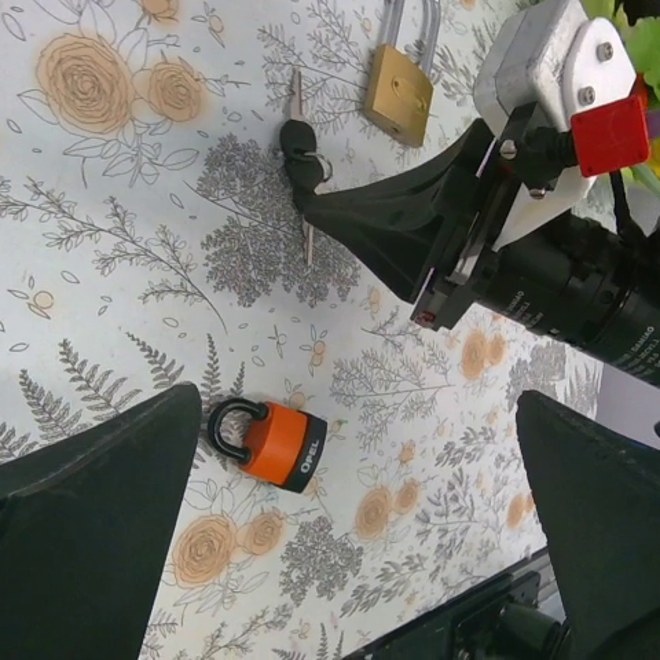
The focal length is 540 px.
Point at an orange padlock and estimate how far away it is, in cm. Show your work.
Position in the image: (282, 447)
Edges: (250, 473), (277, 404)
Size in pixels = √((277 − 250)² + (473 − 404)²) = 74 px
Actual size ≈ 4.0 cm
Depth = focal length × actual size ÷ size in pixels = 540 × 4.0 ÷ 74 = 29.2 cm
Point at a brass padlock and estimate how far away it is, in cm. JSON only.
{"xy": [402, 88], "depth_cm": 35.2}
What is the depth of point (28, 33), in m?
0.208
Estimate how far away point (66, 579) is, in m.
0.084
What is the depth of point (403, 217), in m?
0.247
